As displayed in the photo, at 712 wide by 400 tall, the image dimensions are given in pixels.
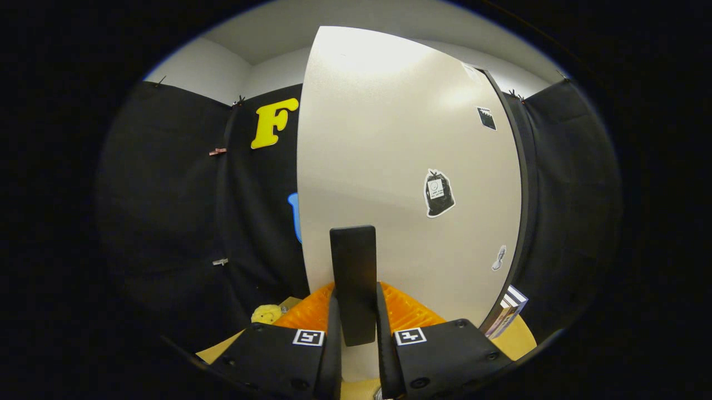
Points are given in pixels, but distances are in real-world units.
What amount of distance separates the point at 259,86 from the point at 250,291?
1.364 metres

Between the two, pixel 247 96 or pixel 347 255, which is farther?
pixel 247 96

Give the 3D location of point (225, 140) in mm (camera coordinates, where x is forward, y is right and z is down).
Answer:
(727, -739, -417)

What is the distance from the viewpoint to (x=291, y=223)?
73.4 centimetres

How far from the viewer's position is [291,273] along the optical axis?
2.433 ft

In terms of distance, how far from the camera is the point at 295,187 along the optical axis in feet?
2.398

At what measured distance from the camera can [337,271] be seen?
0.402 ft

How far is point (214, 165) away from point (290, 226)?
1.898ft

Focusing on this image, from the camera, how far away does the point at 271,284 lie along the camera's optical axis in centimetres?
75.5

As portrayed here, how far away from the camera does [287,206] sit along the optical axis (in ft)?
2.416

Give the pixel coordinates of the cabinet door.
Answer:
(400, 166)

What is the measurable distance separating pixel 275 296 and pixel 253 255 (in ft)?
0.909

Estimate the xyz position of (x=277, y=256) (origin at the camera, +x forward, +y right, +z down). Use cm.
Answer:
(74.1, -37.6, 25.6)

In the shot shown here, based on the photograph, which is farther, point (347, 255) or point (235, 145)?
point (235, 145)

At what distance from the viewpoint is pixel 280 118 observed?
718mm

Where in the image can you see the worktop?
[517, 333]

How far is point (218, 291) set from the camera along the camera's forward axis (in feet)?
2.042

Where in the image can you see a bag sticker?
(439,193)

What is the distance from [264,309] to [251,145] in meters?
0.842
